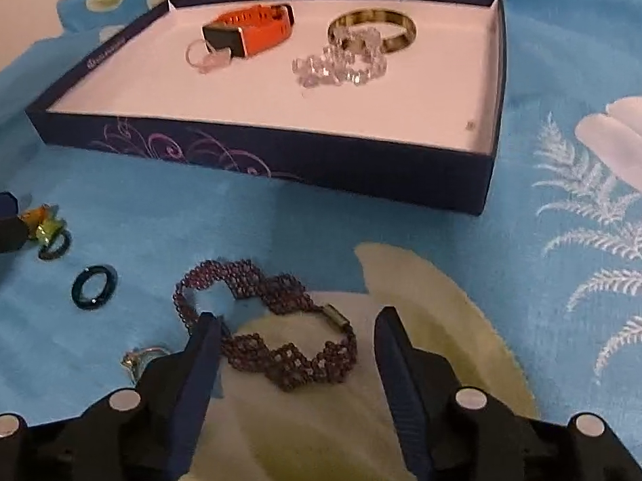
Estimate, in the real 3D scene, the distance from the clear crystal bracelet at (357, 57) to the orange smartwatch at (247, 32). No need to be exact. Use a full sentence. Between the clear crystal bracelet at (357, 57) and the orange smartwatch at (247, 32), the distance is 8 centimetres.
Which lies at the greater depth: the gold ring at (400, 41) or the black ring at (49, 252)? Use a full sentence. Of the gold ring at (400, 41) and the black ring at (49, 252), the camera is farther from the gold ring.
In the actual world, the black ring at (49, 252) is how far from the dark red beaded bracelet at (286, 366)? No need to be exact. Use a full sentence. Measured point to point, the black ring at (49, 252) and the dark red beaded bracelet at (286, 366) are 14 centimetres apart.
